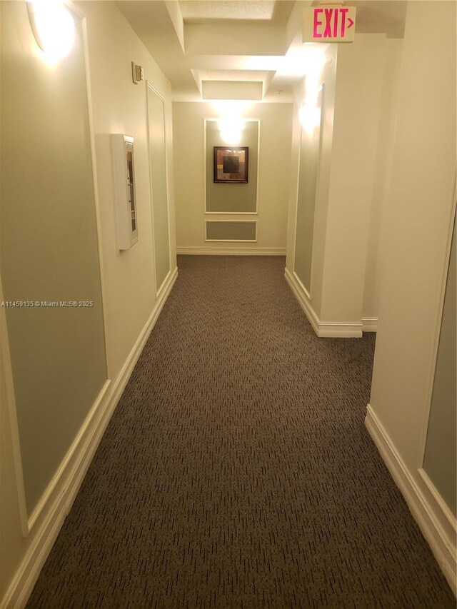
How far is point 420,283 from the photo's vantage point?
2023 mm

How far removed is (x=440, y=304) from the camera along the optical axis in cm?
184

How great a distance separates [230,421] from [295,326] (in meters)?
1.85

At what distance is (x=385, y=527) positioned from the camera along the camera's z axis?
6.46 ft

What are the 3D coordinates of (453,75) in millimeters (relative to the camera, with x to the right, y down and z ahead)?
(867, -885, 1772)

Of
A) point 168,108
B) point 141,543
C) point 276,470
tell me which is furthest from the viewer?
point 168,108

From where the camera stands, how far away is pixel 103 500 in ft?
6.94

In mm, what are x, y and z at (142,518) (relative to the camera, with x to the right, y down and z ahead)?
(-377, 939, 2012)

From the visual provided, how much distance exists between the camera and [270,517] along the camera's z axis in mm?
2033

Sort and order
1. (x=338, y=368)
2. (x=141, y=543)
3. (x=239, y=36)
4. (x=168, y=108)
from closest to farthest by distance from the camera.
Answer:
(x=141, y=543) → (x=338, y=368) → (x=239, y=36) → (x=168, y=108)

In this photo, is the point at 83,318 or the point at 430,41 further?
the point at 83,318

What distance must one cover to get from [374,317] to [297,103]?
2838mm

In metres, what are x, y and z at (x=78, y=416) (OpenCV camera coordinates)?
(-0.74, 0.56, 2.28)

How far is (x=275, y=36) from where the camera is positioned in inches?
165

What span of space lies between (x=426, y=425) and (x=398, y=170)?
124 centimetres

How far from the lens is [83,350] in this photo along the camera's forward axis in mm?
2357

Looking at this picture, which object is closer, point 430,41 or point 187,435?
point 430,41

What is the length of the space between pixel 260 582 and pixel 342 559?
35 centimetres

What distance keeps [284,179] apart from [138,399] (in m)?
5.49

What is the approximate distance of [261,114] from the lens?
24.0 feet

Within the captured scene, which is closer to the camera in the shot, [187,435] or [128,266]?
[187,435]

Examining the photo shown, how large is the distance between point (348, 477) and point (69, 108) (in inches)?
87.0

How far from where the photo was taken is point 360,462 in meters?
2.41
